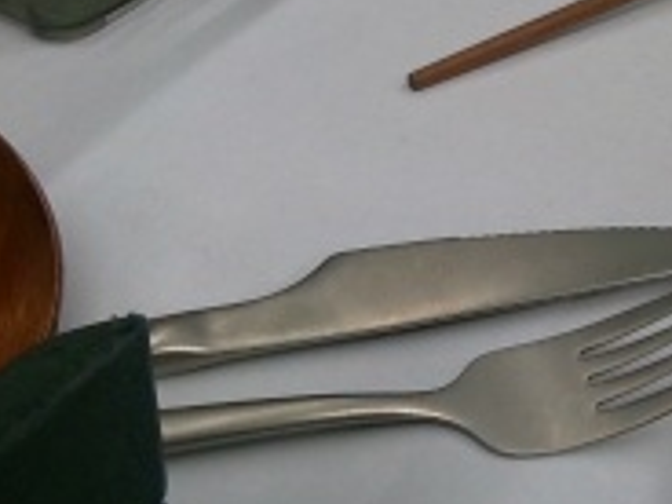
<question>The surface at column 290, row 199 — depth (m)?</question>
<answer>about 0.181 m</answer>
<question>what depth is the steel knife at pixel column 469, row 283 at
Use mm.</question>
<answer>about 156 mm</answer>
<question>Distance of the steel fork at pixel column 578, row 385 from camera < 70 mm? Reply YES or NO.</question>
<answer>NO</answer>
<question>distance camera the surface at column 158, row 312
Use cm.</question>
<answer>about 16.1 cm</answer>
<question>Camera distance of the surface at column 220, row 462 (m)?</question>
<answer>about 0.138 m</answer>
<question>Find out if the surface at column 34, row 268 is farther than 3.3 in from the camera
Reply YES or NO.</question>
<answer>YES</answer>
